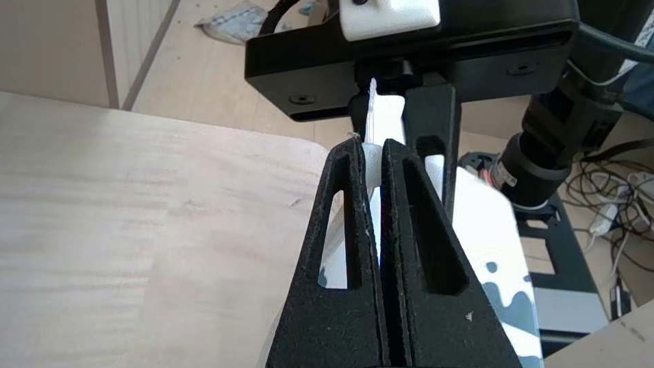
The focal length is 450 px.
Out of pixel (218,239) and pixel (587,230), which one is the farther away?
Options: pixel (218,239) | pixel (587,230)
Answer:
pixel (587,230)
How far are pixel (416,109) and pixel (587,230) from each other?
Options: 2903 millimeters | 1609 millimeters
Answer:
1609 millimeters
distance pixel (614,260) and pixel (61,337)
Options: 1641 millimeters | 372 millimeters | 1001 millimeters | 610 millimeters
Answer:
1641 millimeters
Estimate the true distance between pixel (217,117) and pixel (110,218).
Options: 775 millimeters | 1114 millimeters
Answer:
1114 millimeters
Between pixel (614,260) and pixel (110,218), what's closest to the camera?
Options: pixel (110,218) | pixel (614,260)
Answer:
pixel (110,218)
Need the closer of pixel (61,337) and pixel (416,109) to the camera.
Options: pixel (61,337) | pixel (416,109)
Answer:
pixel (416,109)
Pixel (217,117) — depth?
Options: 1364 millimeters | 2851 millimeters | 5956 millimeters | 12444 millimeters
Answer:
1364 millimeters
